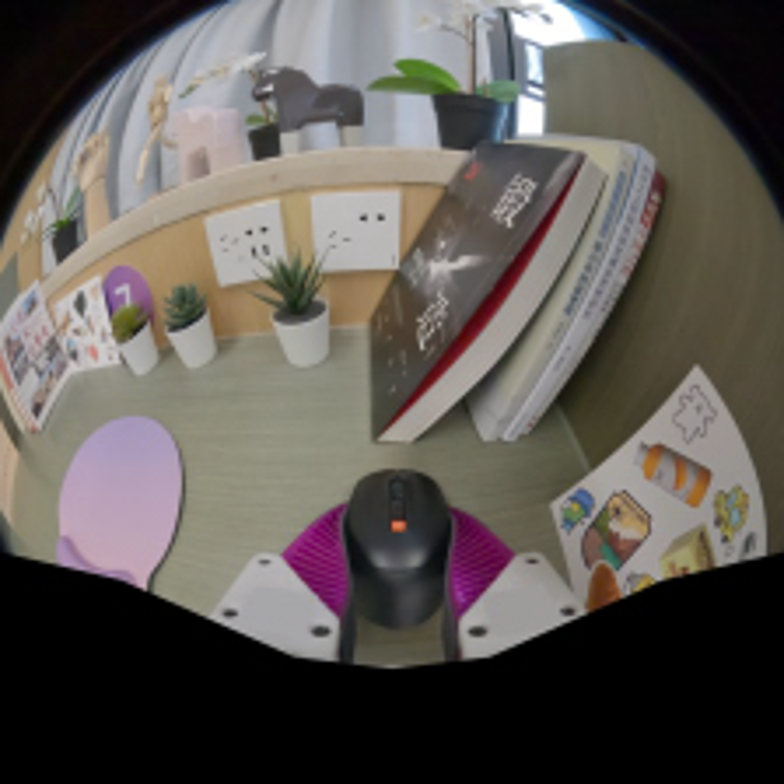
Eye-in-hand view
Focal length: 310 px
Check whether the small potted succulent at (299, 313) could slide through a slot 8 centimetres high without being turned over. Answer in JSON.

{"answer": false}

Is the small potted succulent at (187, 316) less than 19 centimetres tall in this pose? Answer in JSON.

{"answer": true}

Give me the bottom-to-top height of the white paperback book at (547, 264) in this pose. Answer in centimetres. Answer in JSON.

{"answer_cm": 21.2}

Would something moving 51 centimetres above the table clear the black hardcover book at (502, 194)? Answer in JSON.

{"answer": true}

